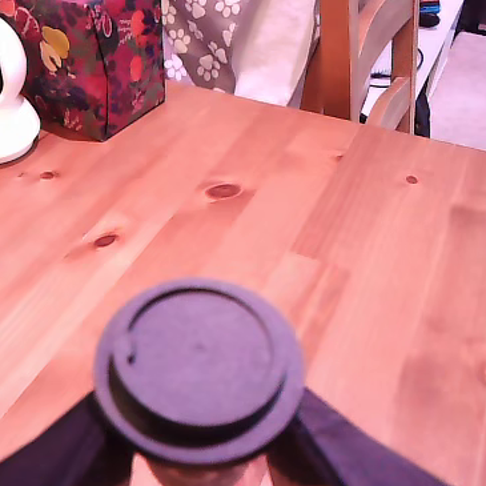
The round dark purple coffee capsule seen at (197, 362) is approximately 3 centimeters in width.
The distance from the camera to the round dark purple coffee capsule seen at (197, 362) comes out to 9 centimeters.
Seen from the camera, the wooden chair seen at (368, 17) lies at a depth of 65 centimeters.
